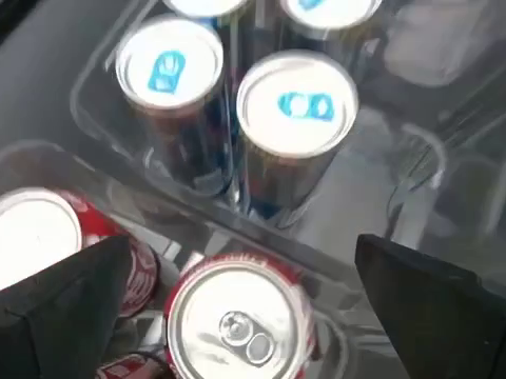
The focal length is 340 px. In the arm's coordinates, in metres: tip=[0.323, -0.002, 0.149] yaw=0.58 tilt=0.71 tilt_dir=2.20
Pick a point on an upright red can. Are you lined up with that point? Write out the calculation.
Upright red can: pixel (239, 320)
Going straight down, the gripper lands at: (245, 266)
Gap right in the picture ≈ -0.002 m
Gap up in the picture ≈ -0.020 m
Picture right, in the arm's axes = (cos(yaw), sin(yaw)) = (cos(0.58), sin(0.58)) = (0.836, 0.548)
Picture up, in the arm's axes = (-sin(yaw), cos(yaw)) = (-0.548, 0.836)
Move = gap right × picture right + gap up × picture up = -0.002 × (0.836, 0.548) + (-0.020) × (-0.548, 0.836) = (0.009, -0.018) m
Target = tip + move = (0.323, -0.002) + (0.009, -0.018) = (0.332, -0.020) m
Distance to move = √(0.009² + (-0.018)²) = 0.02012 m
Lined up (within 0.02 m)? 0.02012 ≥ 0.02, so no
